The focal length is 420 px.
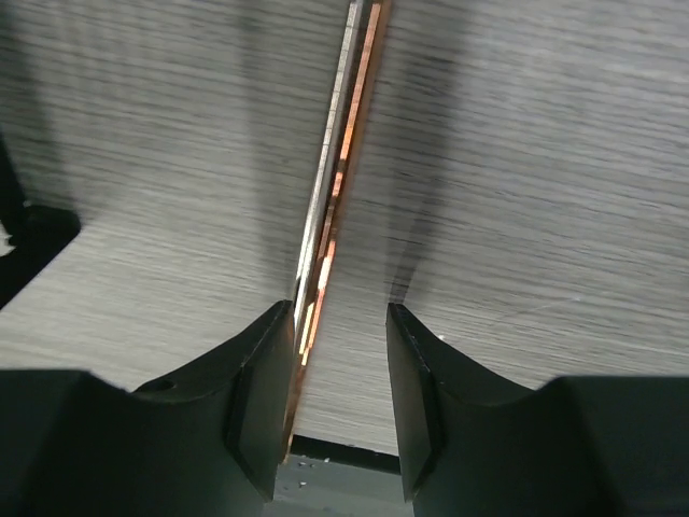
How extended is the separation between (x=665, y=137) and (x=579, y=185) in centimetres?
2.1

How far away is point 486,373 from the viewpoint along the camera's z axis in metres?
0.09

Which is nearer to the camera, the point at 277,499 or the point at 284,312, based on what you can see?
the point at 284,312

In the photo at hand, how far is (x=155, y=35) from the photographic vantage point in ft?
0.34

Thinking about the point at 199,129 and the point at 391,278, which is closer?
the point at 199,129

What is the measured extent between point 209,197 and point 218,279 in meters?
0.04

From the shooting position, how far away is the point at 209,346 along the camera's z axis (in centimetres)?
18.2

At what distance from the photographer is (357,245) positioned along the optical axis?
136 millimetres

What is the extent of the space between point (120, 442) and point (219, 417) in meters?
0.02

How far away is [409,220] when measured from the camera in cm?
12.8

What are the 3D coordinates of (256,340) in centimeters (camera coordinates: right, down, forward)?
(-2.2, 2.0, 10.3)

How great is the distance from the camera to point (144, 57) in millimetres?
106

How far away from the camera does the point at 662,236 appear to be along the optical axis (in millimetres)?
120

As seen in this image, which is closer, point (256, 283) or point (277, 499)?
point (256, 283)

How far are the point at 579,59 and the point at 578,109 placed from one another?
1.2 centimetres

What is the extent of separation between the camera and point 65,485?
1.36 inches

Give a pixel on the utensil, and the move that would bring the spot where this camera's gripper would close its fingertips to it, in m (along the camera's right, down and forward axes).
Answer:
[342,183], offset (0.002, -0.040, -0.027)

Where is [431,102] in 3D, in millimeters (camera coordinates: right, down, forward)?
(21, -39, 105)
